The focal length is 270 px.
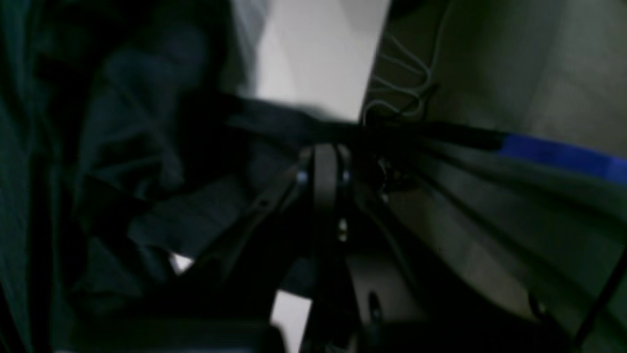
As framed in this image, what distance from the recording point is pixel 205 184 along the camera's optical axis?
14.7 cm

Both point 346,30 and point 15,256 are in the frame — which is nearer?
point 346,30

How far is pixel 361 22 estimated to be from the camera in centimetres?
12.7

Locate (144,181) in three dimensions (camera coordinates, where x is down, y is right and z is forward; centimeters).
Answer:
(0.1, -9.1, 13.8)

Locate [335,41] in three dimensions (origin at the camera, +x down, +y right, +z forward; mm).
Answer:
(-67, 8, 129)

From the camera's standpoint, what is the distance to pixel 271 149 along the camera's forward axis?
0.141 metres

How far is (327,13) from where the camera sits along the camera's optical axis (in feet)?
0.415

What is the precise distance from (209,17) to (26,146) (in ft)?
0.438

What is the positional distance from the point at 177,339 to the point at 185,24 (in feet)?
0.446

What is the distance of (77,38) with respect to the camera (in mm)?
132

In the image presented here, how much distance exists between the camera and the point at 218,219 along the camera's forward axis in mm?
146

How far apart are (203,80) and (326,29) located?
6.6 centimetres

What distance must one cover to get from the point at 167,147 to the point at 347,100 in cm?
9.4

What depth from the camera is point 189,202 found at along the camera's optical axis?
149 millimetres

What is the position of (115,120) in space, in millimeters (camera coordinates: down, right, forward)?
(-29, -101, 132)

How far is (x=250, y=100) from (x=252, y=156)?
29mm

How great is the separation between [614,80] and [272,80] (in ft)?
3.319

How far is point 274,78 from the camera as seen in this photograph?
0.137m

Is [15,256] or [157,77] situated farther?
[15,256]

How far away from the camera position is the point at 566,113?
728 millimetres
